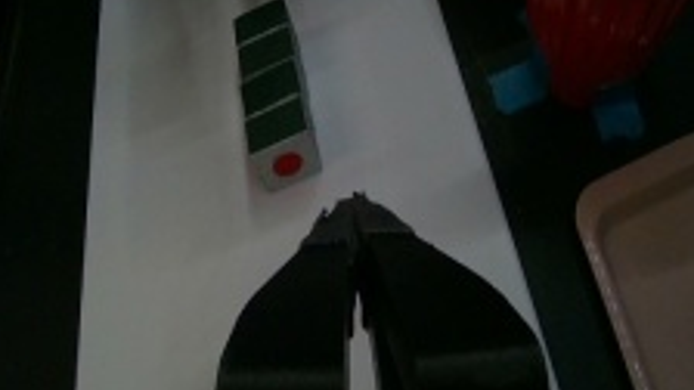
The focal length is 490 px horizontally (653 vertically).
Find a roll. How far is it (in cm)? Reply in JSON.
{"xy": [274, 94], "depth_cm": 29.3}
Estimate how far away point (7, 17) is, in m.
0.466
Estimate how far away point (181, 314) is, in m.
0.294
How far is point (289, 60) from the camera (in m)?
0.299
